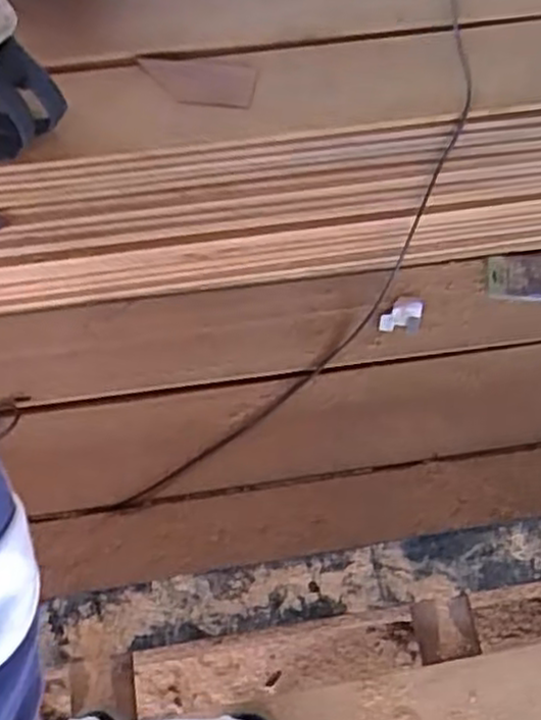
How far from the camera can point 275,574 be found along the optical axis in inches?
46.01

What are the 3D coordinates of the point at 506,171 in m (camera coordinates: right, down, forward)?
(0.419, -0.333, 1.349)

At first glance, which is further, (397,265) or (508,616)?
(508,616)

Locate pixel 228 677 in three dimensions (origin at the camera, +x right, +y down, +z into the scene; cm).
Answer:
(-10.5, 79.8, 191.5)

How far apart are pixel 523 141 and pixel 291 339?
54.0 centimetres

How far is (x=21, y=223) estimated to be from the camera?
4.392 feet

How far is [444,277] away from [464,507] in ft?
1.501

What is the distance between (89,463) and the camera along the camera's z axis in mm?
1349

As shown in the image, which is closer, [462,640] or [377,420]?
[462,640]

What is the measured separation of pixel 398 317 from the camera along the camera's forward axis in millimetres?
1462

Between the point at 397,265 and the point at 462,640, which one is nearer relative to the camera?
the point at 462,640

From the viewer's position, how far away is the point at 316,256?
147.1 cm

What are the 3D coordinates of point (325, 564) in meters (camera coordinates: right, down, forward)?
(0.085, 0.316, 1.174)

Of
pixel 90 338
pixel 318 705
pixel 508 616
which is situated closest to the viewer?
pixel 318 705

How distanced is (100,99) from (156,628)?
867 millimetres

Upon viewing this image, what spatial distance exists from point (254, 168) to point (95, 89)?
0.307 meters

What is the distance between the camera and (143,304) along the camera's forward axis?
4.964 ft

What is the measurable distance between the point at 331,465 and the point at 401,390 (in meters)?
0.201

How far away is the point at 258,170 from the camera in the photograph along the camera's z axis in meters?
1.280

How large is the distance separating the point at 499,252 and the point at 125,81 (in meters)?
0.759

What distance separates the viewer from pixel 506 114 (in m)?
1.256

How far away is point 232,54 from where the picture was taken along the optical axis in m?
1.342

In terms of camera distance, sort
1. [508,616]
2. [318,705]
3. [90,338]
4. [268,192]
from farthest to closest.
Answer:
[508,616] > [90,338] > [268,192] > [318,705]
